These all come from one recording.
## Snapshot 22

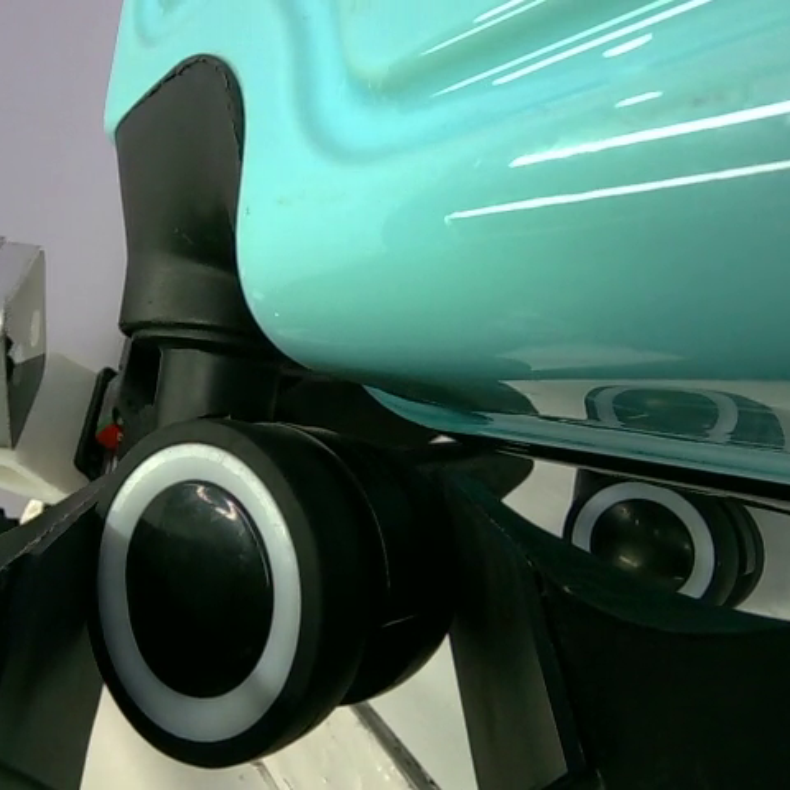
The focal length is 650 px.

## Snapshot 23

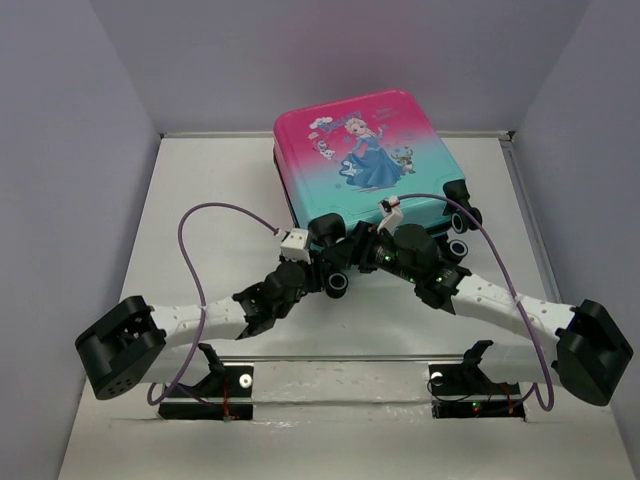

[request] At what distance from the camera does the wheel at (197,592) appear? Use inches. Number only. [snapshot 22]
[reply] 4.3
